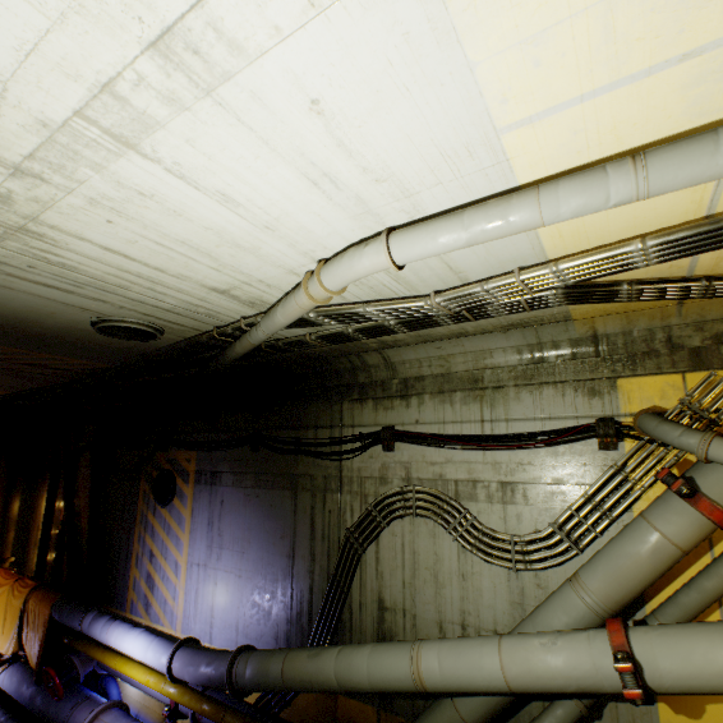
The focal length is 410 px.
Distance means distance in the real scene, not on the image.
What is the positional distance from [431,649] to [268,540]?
3.87 m

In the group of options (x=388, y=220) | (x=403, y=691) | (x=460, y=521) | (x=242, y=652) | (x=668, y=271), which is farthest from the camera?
(x=242, y=652)

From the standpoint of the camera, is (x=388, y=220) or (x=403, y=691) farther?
(x=403, y=691)

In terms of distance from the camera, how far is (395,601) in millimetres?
5965

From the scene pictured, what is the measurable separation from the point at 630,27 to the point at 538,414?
4486 millimetres

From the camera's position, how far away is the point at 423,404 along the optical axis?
20.8 feet

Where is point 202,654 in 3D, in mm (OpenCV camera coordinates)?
(-2499, 4612, 6330)

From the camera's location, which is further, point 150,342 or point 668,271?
point 150,342

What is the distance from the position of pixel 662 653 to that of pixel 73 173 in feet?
18.6

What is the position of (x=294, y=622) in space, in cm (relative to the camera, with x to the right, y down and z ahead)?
(-113, 442, 682)

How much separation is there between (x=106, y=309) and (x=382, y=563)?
5.15 metres

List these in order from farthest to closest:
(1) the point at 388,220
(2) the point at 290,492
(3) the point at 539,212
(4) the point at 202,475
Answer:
(4) the point at 202,475 → (2) the point at 290,492 → (1) the point at 388,220 → (3) the point at 539,212

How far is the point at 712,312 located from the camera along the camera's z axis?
4.52 meters

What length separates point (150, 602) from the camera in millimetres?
8915

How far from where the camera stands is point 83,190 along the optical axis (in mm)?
2641

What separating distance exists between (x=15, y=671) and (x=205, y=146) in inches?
505

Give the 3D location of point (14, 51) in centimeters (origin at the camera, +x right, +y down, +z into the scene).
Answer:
(-146, -130, 174)

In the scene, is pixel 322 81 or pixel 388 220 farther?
pixel 388 220

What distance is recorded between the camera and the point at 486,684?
4070 mm

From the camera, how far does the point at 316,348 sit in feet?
19.6

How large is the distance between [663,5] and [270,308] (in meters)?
3.89

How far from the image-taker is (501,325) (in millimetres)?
5254

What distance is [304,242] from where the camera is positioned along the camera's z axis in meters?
3.25
